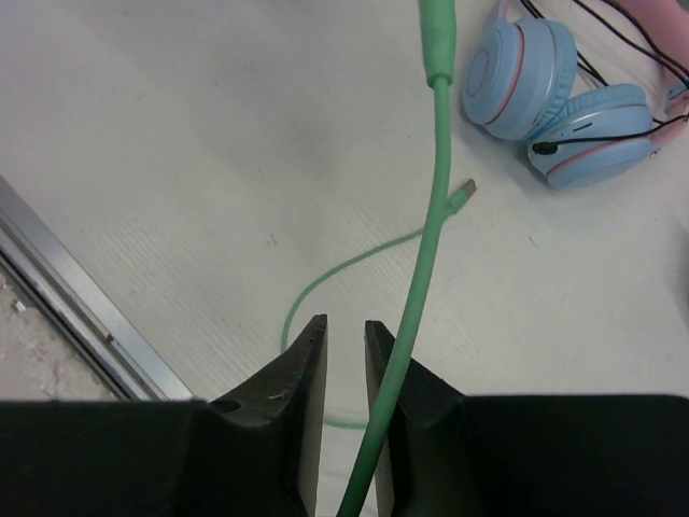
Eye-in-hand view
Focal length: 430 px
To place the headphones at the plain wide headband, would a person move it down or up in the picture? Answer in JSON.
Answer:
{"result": "up"}
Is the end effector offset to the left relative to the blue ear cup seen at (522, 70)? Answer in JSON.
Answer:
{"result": true}
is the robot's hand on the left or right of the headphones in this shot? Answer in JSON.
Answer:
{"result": "left"}
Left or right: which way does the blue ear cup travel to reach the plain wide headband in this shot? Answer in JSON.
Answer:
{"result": "right"}
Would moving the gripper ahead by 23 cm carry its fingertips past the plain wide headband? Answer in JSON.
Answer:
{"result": false}
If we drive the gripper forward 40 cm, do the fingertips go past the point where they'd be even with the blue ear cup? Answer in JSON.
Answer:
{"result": true}
